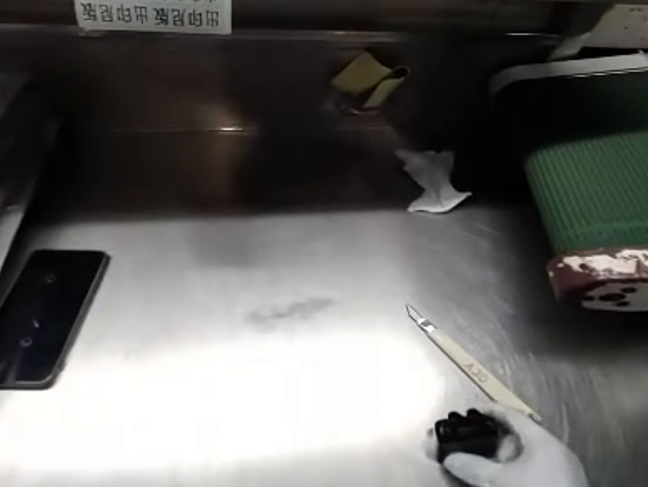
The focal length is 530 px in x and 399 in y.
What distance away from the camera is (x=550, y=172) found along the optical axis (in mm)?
552

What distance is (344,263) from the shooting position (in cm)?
63.2

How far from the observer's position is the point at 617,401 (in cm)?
58.2

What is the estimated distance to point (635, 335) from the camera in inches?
24.59

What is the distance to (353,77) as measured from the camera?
2.038ft

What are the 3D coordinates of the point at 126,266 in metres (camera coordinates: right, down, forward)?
(-0.213, 0.026, 0.618)

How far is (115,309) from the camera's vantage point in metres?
0.588

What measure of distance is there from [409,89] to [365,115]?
0.250 ft

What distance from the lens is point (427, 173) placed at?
0.678 metres

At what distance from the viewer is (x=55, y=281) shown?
751 mm

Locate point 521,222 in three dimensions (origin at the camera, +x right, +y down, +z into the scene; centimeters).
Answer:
(24.5, -3.6, 66.9)

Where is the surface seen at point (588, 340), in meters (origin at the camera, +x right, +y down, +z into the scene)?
(0.280, 0.126, 0.613)

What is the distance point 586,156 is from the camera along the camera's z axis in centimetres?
54.6
